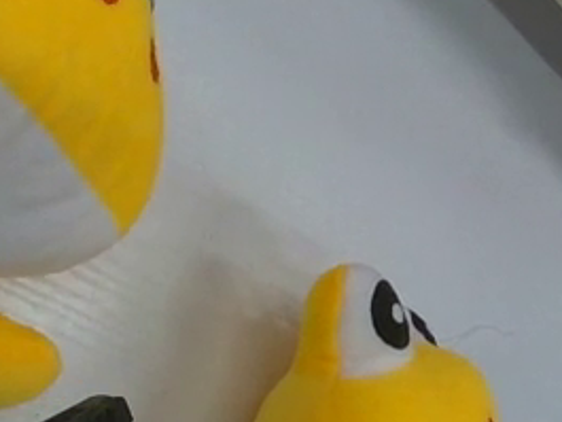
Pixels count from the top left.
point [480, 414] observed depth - 263 millimetres
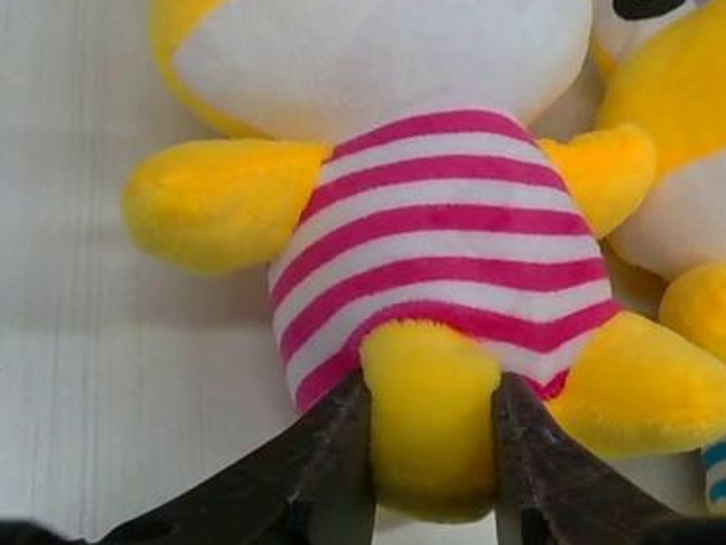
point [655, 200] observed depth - 205 millimetres
